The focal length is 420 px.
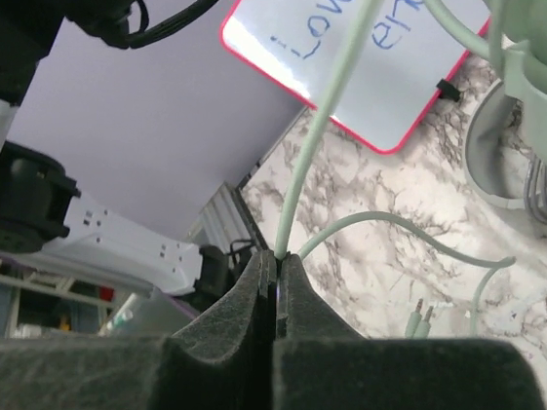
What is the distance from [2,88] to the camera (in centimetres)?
25.4

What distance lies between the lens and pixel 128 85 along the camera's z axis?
2.403ft

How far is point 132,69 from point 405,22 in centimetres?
44.5

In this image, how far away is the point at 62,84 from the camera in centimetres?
70.0

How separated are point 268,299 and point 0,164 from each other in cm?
41.4

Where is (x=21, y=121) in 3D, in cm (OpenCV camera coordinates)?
(-41.2, -13.7, 71.2)

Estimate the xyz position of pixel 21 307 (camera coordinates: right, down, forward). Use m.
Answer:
(-1.489, 0.608, 2.562)

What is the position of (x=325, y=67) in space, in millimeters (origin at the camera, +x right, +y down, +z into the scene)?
(71, -187, 573)

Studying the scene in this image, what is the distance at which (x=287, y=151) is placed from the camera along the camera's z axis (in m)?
0.789

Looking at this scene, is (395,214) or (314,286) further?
(314,286)

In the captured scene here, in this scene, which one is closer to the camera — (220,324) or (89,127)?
(220,324)

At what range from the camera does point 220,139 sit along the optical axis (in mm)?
845

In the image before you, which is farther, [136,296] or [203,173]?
[136,296]

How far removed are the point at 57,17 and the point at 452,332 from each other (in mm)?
442

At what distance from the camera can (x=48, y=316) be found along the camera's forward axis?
107.87 inches

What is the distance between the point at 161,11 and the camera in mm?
684

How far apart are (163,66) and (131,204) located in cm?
28.6

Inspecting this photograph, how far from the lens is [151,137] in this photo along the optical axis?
0.799 metres

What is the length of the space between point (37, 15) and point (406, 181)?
0.462 metres

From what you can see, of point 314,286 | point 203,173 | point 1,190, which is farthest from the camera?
point 203,173

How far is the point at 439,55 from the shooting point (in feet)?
1.780

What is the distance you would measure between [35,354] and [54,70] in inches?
30.04

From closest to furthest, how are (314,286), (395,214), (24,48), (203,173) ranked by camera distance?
(24,48) < (395,214) < (314,286) < (203,173)
